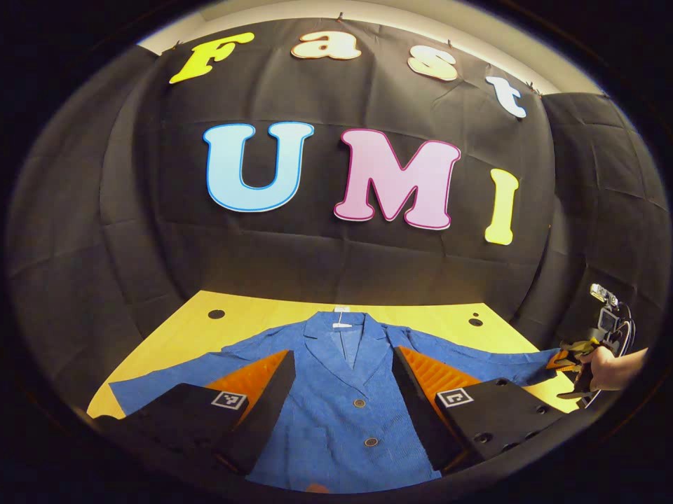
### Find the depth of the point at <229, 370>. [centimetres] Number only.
38.6

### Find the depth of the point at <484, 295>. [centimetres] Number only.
78.0

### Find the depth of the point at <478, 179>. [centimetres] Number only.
60.6

